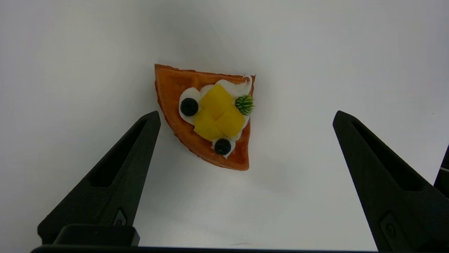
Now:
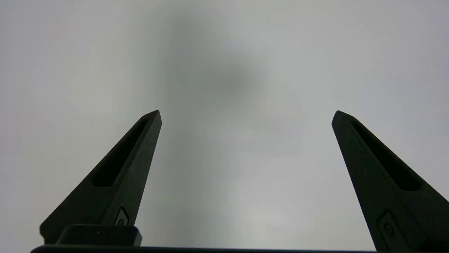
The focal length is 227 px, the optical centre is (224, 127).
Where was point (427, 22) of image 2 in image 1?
out of view
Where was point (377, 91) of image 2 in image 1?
[346, 42]
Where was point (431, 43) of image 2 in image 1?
[405, 11]
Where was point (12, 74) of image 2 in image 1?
out of view
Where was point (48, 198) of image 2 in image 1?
out of view
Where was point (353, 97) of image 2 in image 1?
[320, 39]
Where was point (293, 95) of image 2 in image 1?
[252, 12]
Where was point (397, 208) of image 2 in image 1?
on the gripper
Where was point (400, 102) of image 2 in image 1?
[366, 61]
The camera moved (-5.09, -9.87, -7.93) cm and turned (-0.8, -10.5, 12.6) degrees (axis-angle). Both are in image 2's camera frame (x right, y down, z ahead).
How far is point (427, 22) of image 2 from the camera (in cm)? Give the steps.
In image 1: out of view, so can't triangulate
Depth by eye: about 35.3 cm
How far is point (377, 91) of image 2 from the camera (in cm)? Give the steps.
In image 1: (346, 42)
Lens distortion: small
Corrected for the turn = (346, 42) rotated by (0.8, 10.5, -12.6) degrees = (381, -5)
Shift in y = -5 - 91 = -96 px
Pixels from centre = -5 - 127 = -132 px
Depth = (focal length * move down - pixels from centre * move ahead) / shift = (227 * (-9.87) - (-132) * (-7.93)) / (-96) = (-2240.49 - 1046.76) / (-96) = -3287.25 / (-96) = 34.2 cm
